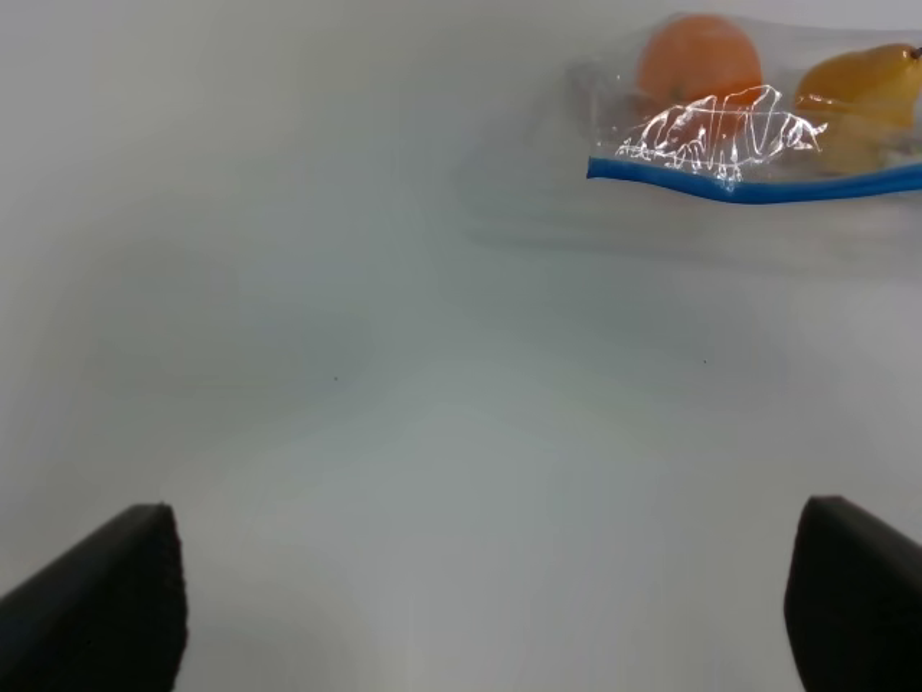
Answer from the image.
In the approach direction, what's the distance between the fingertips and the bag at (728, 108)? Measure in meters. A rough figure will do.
Looks like 0.41 meters.

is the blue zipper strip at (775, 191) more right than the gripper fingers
Yes

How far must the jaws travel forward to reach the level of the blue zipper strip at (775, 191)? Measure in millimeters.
399 millimeters or so.

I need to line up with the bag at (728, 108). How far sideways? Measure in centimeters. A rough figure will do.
About 14 centimeters right.

